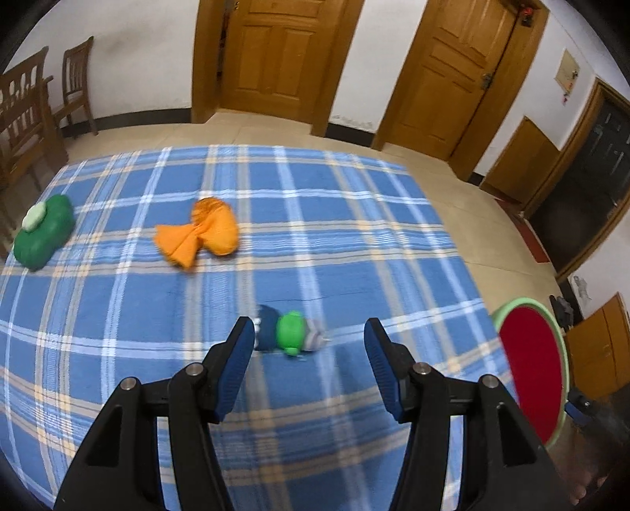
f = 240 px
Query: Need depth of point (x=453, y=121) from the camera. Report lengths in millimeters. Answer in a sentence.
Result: From the lens, point (x=453, y=121) is about 1588 millimeters away.
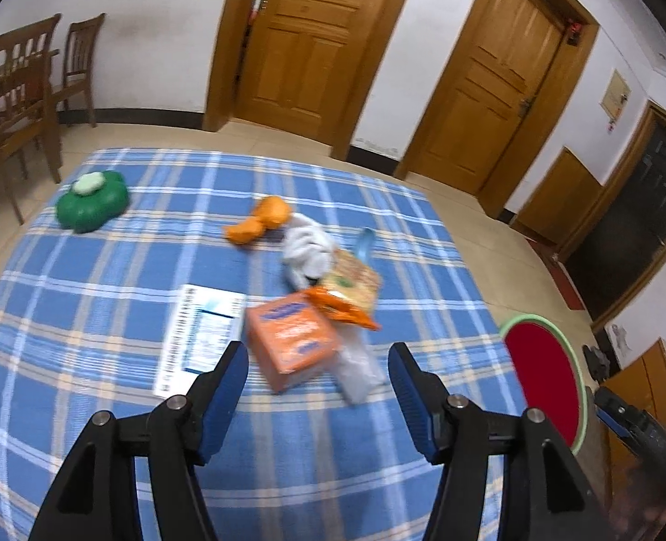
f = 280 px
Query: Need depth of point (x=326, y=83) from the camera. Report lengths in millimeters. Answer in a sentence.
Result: From the lens, point (x=326, y=83) is about 1576 millimeters away.
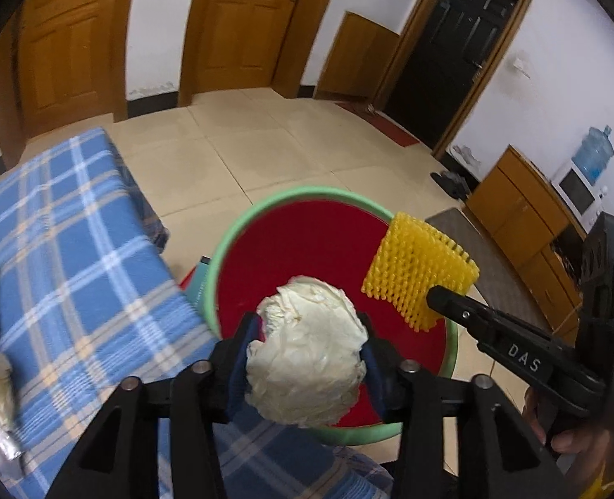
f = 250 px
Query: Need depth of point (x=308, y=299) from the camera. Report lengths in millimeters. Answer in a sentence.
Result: From the lens, point (x=308, y=299) is about 103 millimeters away.
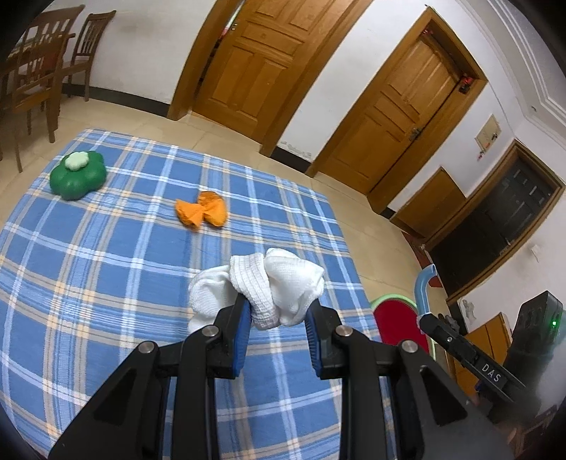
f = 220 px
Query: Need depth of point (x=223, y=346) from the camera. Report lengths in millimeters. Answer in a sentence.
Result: From the lens, point (x=223, y=346) is about 69 millimeters away.
